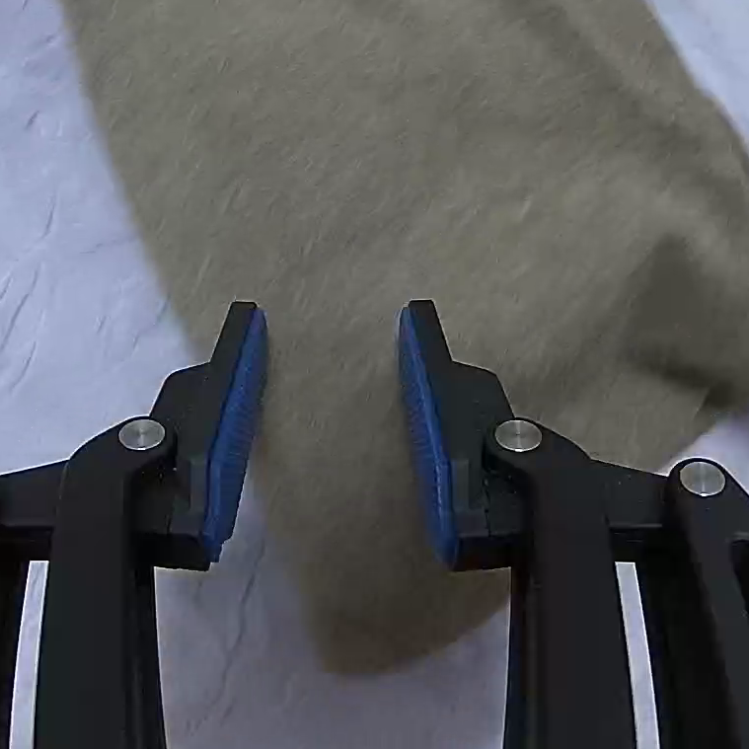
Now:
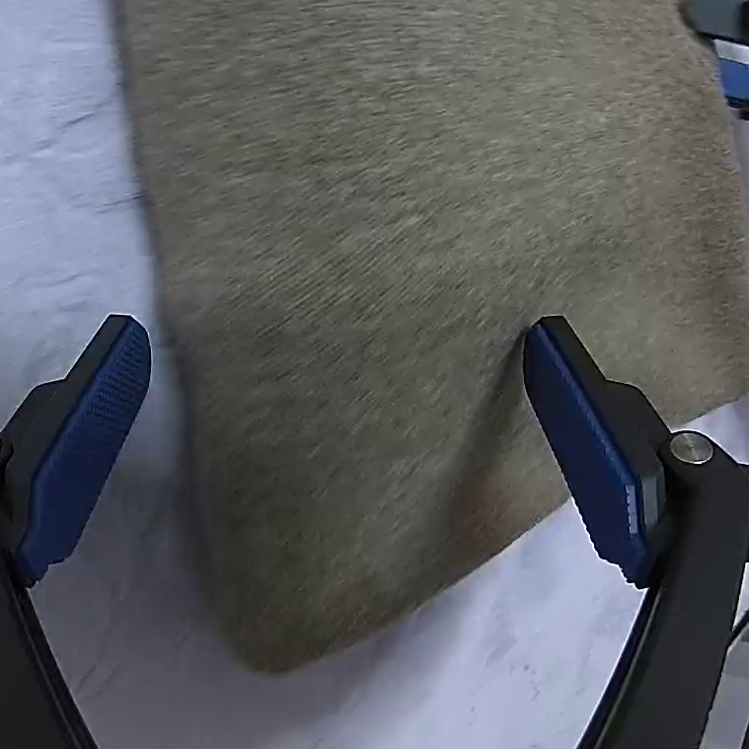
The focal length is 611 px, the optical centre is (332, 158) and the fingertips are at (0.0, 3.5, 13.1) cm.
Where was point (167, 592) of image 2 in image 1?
[267, 642]
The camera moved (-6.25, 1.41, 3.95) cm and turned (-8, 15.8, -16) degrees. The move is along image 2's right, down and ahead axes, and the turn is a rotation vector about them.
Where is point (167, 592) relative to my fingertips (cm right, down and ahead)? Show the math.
In image 1: (267, 642)
Lens distortion: too large to triangulate
Depth ≈ 11.3 cm
Right of the camera ≈ -3.9 cm
Down from the camera ≈ 10.2 cm
From the fingertips = (right, down, depth) − fingertips = (-3.9, 10.2, 11.3) − (0.0, 3.5, 13.1) = (-3.9, 6.7, -1.8) cm
Between the fingers? no
